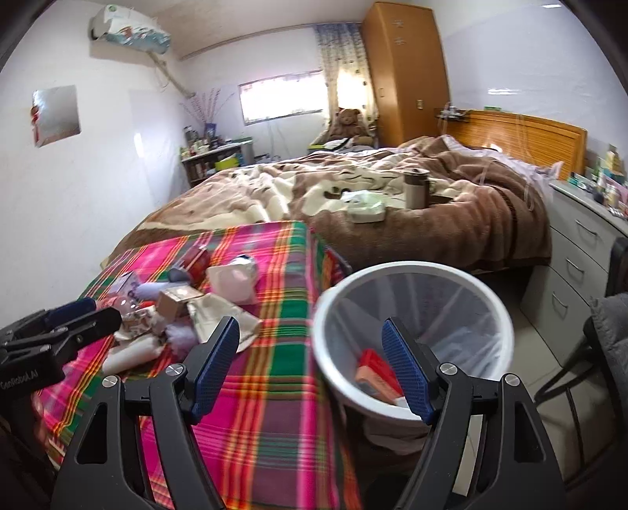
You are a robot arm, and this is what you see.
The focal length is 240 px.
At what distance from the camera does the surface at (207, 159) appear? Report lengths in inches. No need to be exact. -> That's 91 inches.
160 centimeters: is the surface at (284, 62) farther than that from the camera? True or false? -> True.
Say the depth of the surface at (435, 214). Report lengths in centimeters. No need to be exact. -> Its depth is about 62 centimeters.
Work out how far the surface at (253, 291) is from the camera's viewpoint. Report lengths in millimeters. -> Estimated at 310 millimeters.
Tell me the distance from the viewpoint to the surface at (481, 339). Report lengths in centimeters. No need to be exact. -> I'd estimate 25 centimeters.
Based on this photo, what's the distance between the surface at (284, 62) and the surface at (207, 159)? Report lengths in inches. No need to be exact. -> approx 56 inches
